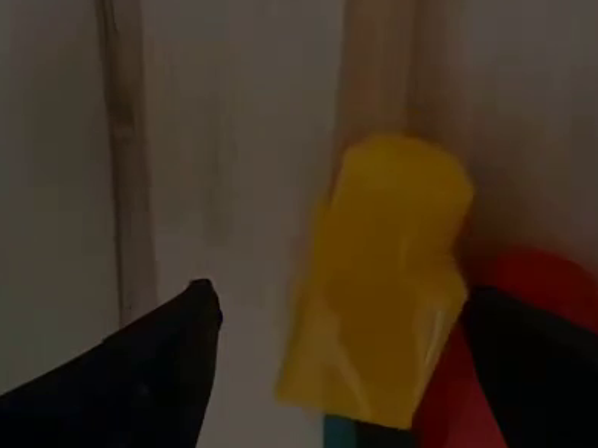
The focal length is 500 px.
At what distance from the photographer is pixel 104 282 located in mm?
134

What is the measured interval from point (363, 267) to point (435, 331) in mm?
19

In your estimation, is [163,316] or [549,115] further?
[549,115]

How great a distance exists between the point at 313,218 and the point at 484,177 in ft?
0.137

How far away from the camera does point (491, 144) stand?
112 mm

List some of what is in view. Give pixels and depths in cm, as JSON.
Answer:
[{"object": "yellow brick", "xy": [376, 270], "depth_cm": 9.7}]

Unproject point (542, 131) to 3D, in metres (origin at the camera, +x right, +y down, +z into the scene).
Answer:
(0.055, -0.021, 0.110)

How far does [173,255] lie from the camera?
12.9cm

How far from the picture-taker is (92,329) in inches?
5.55

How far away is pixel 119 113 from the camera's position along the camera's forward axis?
11.4 centimetres

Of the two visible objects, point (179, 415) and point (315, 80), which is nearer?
point (179, 415)

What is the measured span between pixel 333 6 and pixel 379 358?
73 millimetres

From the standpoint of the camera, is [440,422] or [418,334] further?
[440,422]

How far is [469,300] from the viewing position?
0.107 metres

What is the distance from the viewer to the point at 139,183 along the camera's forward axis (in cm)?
12.1

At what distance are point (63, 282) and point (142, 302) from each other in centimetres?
2.2

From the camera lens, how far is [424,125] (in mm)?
111

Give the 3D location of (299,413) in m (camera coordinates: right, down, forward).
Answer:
(0.000, 0.058, 0.150)
